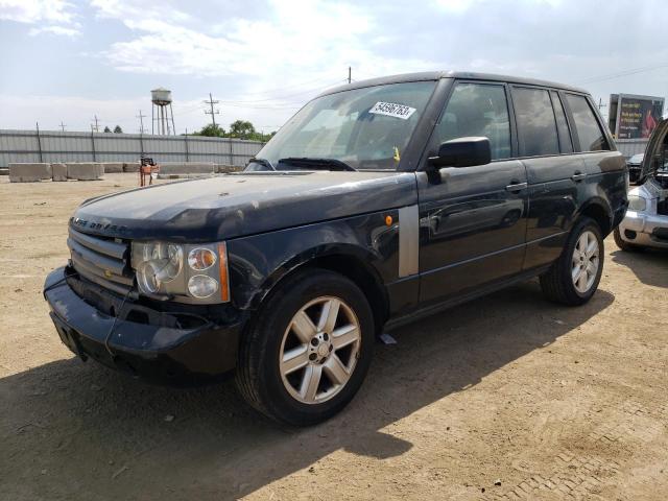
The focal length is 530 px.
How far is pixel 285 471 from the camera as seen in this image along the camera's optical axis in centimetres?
243

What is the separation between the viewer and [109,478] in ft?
7.86

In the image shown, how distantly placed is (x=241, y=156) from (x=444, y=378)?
39.0 metres

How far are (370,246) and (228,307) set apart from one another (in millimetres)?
870

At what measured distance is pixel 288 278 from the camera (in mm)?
2590

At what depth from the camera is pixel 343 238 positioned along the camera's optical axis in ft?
8.93

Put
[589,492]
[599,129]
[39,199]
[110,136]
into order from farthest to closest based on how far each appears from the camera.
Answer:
[110,136] → [39,199] → [599,129] → [589,492]

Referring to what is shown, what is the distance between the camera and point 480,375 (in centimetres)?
339

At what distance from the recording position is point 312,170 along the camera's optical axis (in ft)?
11.0

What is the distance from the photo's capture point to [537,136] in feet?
13.7

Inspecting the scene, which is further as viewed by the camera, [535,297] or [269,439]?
[535,297]

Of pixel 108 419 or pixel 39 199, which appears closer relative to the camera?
pixel 108 419

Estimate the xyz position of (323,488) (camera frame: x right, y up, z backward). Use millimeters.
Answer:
(-48, -1036, -2307)

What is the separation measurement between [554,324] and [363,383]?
1.96 metres

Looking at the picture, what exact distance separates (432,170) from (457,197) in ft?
0.87

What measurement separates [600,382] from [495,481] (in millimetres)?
1355

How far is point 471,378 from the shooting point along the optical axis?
11.0ft

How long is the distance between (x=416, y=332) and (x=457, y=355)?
1.64 feet

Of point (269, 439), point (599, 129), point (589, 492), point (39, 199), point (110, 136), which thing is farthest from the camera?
point (110, 136)

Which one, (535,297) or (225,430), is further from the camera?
(535,297)

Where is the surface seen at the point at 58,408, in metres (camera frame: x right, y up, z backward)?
(-1.55, -0.89, -3.00)

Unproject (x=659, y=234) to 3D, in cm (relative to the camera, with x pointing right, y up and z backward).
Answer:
(393, 20, -641)

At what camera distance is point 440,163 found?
312cm
